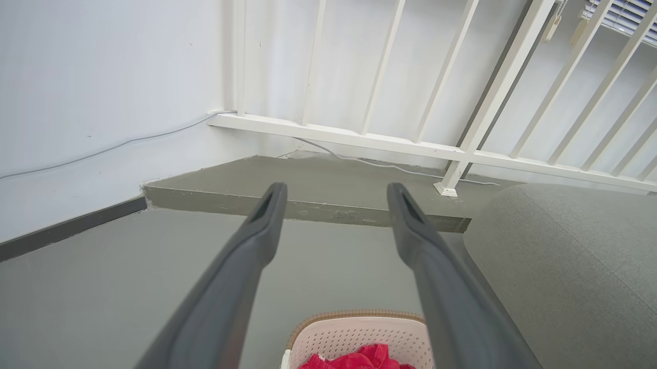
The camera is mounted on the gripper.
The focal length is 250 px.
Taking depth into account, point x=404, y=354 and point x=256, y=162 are 0.709 meters apart.
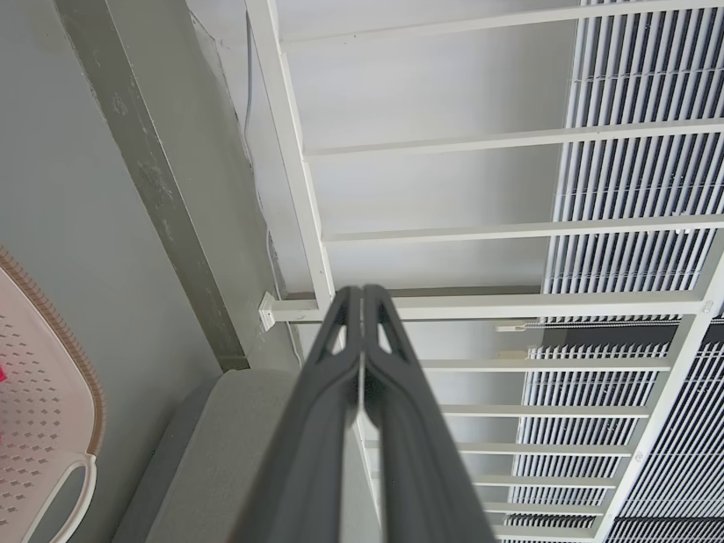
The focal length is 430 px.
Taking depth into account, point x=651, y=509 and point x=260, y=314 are 1.468 meters apart.
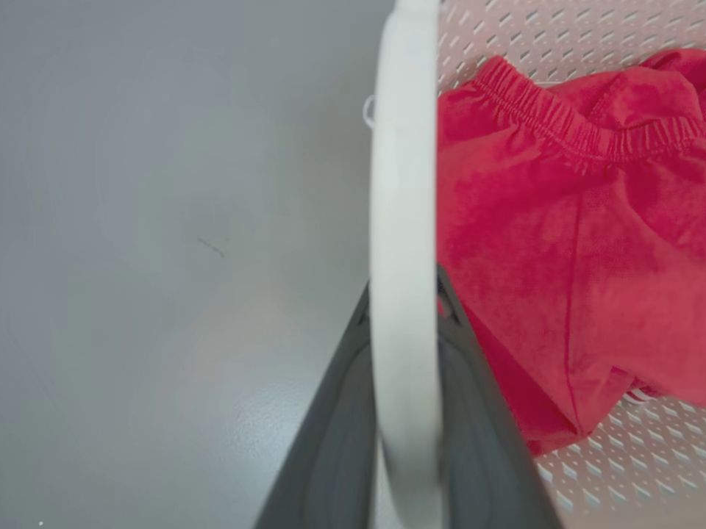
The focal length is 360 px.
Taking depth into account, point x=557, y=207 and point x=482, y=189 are 0.034 meters apart.
